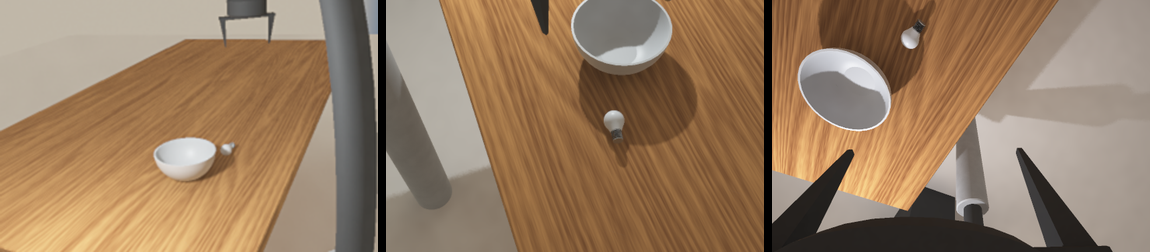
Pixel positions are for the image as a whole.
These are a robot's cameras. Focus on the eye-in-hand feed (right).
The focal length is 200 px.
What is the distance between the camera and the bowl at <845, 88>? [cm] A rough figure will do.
Looks like 36 cm.
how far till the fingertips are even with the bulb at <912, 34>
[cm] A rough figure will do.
24 cm forward.
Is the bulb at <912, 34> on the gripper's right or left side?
Should be left.
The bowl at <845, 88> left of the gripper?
Yes.
